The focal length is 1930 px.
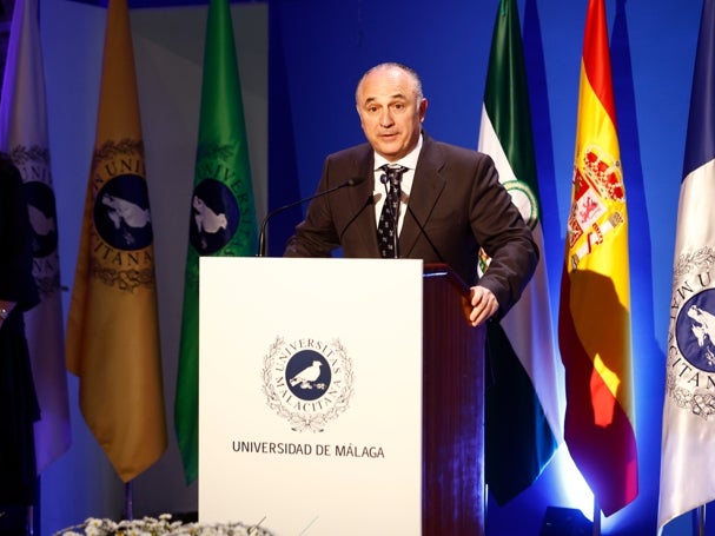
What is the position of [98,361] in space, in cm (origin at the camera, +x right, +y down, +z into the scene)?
(-110, 39, 818)

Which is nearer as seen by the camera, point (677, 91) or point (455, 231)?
point (455, 231)

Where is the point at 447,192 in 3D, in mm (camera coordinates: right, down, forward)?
(253, -213, 5454)

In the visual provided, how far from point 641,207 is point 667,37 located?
2.30ft

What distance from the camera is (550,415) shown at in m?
7.72

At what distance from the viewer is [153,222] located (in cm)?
920

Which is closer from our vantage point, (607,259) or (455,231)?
(455,231)

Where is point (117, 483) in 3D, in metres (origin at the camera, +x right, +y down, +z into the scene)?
(-1.18, 1.06, 9.47)

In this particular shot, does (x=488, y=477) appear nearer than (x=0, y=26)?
Yes

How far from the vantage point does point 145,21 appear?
9073 millimetres

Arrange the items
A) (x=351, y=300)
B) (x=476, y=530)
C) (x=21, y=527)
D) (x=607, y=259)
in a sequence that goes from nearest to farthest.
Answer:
(x=351, y=300) < (x=476, y=530) < (x=607, y=259) < (x=21, y=527)

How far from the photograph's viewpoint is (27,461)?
711cm

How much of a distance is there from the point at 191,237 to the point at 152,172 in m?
1.01

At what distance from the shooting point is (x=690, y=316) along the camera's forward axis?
7.00m

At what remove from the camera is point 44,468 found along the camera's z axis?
7.98 metres

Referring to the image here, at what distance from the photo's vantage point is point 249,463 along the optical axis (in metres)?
4.18

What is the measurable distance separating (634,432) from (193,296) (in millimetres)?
2049

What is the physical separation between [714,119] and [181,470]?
356cm

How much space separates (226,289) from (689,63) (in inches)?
157

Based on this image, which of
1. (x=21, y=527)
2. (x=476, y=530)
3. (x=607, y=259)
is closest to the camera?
(x=476, y=530)

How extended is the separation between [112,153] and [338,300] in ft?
13.8

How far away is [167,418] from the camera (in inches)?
372

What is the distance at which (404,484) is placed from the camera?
156 inches
